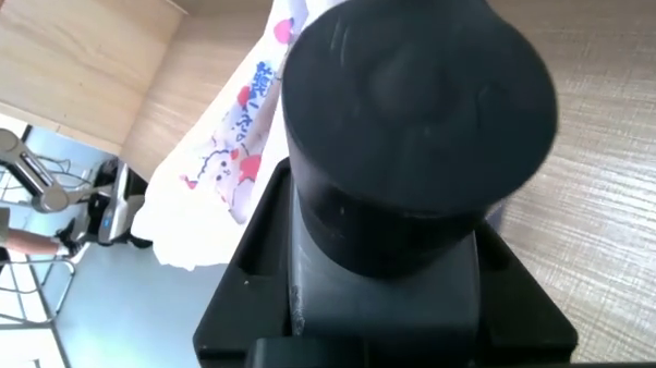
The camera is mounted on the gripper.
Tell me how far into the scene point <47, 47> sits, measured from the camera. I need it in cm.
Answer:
Roughly 61.3 centimetres
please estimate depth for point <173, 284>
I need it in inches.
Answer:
Roughly 59.2 inches
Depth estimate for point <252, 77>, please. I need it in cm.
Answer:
Roughly 41.0 centimetres
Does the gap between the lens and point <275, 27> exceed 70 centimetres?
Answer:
No
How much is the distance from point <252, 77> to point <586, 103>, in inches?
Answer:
Roughly 12.6 inches
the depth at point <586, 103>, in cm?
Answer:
Roughly 24.3 centimetres
